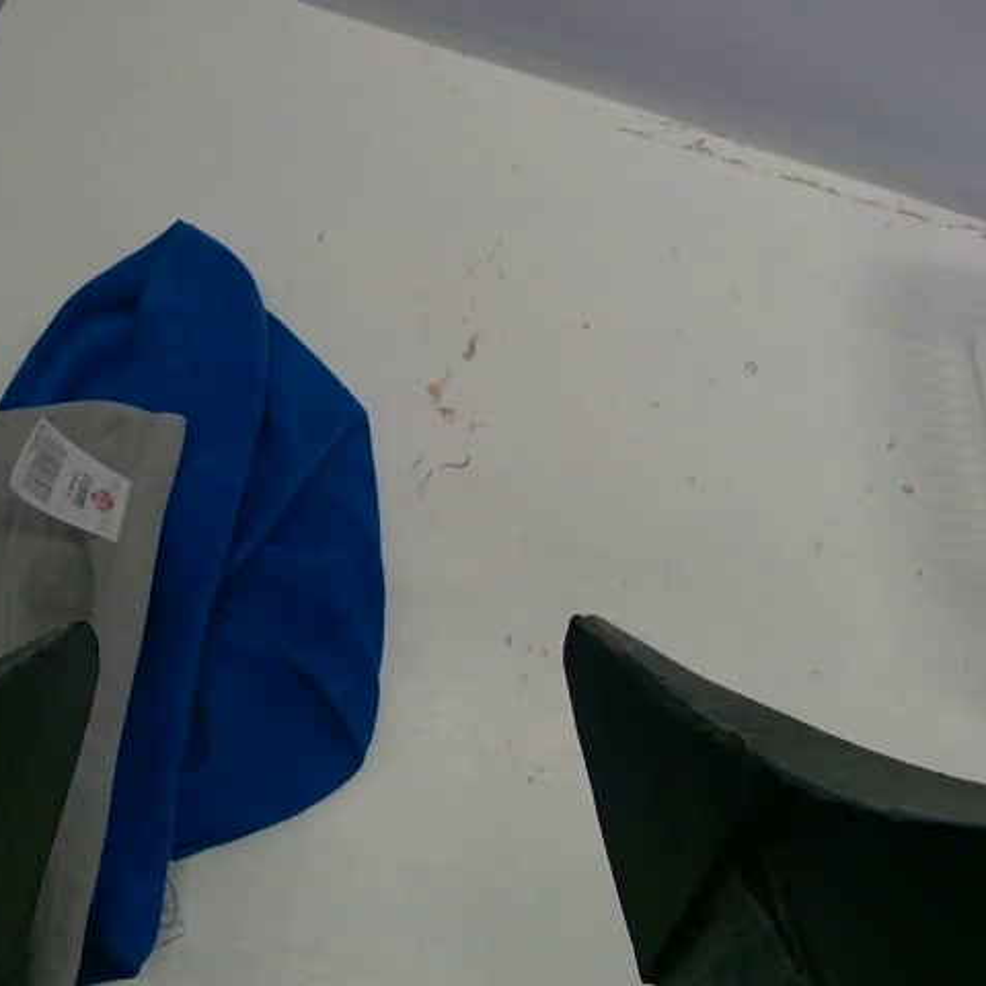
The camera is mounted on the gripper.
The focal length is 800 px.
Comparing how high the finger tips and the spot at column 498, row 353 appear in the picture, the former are lower.
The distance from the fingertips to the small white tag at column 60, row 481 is 7 inches.
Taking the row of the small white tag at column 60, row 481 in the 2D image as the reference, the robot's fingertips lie below it.
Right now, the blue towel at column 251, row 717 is 8 inches from the gripper tips.
